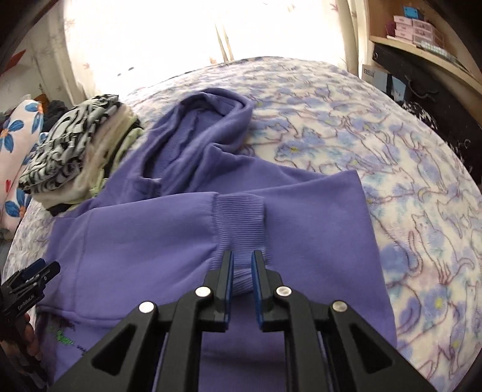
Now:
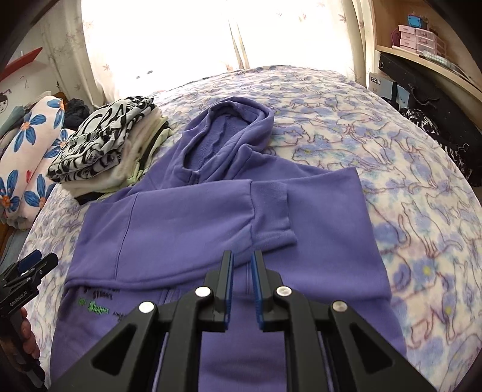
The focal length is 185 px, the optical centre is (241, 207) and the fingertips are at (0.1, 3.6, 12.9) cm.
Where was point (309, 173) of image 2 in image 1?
[296, 179]
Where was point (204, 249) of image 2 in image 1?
[155, 288]
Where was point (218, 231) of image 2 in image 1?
[172, 266]
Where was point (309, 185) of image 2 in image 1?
[296, 197]
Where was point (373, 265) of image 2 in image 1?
[378, 310]
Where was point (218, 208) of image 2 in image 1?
[172, 232]
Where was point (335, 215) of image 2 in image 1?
[331, 242]
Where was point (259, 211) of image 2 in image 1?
[223, 239]
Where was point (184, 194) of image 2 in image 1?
[137, 211]
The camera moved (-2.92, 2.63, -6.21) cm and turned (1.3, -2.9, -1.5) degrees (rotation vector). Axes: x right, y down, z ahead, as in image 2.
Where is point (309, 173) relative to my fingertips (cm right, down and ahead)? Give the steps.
Match in image 1: (296, 179)
Lens distortion: too large to triangulate
Depth by eye ≈ 27.8 cm
Right of the camera ≈ 10.8 cm
Down from the camera ≈ -5.4 cm
Offset = (right, down, depth) - fingertips = (10.8, -5.4, 27.8) - (0.1, 3.6, 12.9) = (10.7, -9.0, 14.9) cm
Between the fingers? no
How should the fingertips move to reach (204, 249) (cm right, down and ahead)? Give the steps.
Match in image 1: (155, 288)
Lens distortion: too large to triangulate
Depth by eye ≈ 20.2 cm
Right of the camera ≈ -4.2 cm
Down from the camera ≈ 4.7 cm
Offset = (right, down, depth) - fingertips = (-4.2, 4.7, 20.2) - (0.1, 3.6, 12.9) = (-4.3, 1.1, 7.3) cm
Between the fingers? no
